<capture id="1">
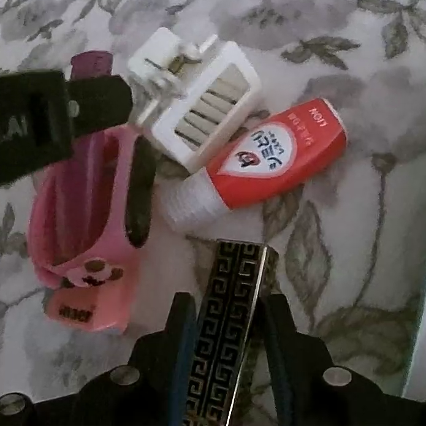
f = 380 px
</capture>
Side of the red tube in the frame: right.
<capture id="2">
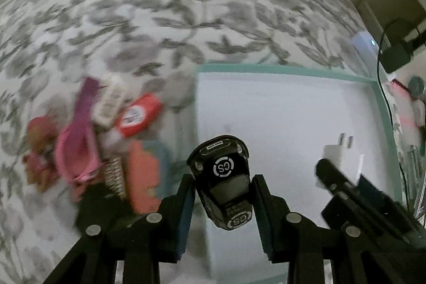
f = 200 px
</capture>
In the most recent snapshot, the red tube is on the left.
